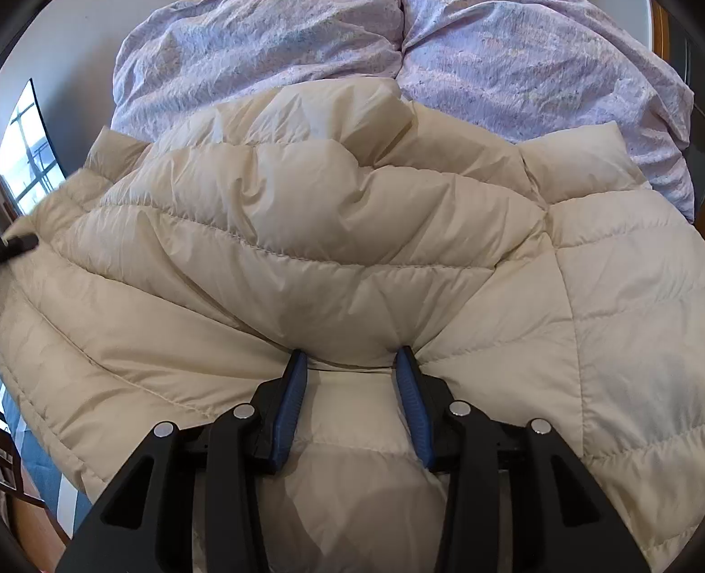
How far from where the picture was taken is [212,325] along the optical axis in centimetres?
11.1

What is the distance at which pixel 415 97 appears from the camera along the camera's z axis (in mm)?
304

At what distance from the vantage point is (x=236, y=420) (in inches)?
2.64

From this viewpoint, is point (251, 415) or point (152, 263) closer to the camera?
point (251, 415)

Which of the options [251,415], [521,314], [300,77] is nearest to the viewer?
[251,415]

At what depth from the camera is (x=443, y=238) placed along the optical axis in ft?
0.343

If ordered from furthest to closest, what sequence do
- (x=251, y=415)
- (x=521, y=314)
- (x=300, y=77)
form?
1. (x=300, y=77)
2. (x=521, y=314)
3. (x=251, y=415)

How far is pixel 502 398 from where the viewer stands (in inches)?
3.33

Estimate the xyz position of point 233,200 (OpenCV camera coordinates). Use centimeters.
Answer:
(-4.6, -3.3, 9.7)

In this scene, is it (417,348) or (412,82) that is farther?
(412,82)

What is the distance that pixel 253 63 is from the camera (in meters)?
0.295

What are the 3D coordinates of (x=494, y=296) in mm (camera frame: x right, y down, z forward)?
(59, 4, 106)

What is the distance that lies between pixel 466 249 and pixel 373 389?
0.068m

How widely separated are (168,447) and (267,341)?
0.066 m

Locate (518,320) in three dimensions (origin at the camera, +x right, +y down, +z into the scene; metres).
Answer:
(0.067, 0.014, 0.098)

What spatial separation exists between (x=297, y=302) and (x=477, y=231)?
0.259ft

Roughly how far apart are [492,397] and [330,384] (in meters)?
0.065

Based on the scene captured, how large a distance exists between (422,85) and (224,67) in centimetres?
30.1

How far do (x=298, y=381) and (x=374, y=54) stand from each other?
40.7 centimetres

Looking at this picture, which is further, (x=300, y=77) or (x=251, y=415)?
(x=300, y=77)

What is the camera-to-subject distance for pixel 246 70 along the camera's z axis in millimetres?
304

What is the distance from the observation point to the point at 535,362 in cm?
8.6

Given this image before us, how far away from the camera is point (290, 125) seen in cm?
10.3
